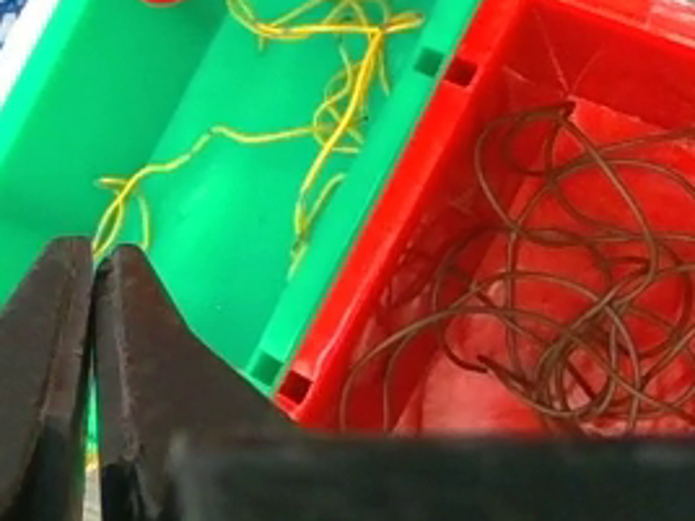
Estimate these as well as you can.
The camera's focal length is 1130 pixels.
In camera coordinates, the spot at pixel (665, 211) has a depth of 0.342 m.
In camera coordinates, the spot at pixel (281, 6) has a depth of 0.391 m.
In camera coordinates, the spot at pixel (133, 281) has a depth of 0.122 m.
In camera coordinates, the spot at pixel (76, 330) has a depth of 0.107 m.
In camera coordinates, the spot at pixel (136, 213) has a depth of 0.388 m.
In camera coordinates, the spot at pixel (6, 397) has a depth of 0.088 m.
